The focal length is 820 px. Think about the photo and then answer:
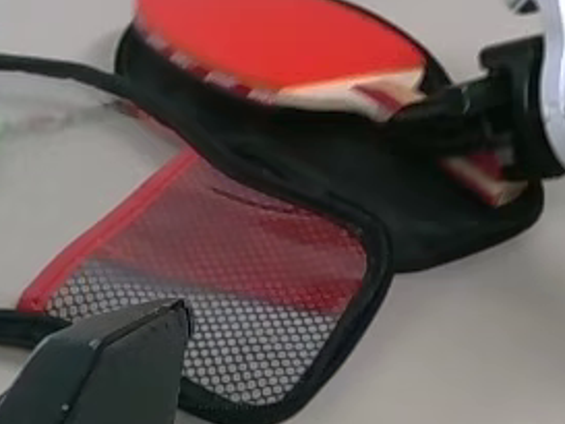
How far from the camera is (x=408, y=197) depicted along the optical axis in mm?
373

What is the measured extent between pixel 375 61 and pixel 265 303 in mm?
168

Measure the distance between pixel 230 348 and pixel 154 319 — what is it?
0.212m

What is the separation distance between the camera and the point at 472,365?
0.994 feet

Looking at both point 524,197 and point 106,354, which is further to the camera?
point 524,197

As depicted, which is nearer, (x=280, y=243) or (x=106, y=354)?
(x=106, y=354)

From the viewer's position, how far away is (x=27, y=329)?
0.994ft

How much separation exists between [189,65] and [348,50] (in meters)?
0.083

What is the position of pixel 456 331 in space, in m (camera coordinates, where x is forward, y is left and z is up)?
(0.316, -0.069, -0.048)

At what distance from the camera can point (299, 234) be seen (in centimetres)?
35.3

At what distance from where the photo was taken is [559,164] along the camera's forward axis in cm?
33.3

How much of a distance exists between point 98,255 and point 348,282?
10.2 cm

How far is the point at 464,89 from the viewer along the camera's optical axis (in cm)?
35.3

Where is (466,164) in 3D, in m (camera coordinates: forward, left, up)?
(0.373, -0.086, 0.022)

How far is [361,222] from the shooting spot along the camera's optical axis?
345 millimetres

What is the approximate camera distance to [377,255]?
327 millimetres

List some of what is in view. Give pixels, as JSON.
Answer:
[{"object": "table tennis paddle", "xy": [276, 40]}]
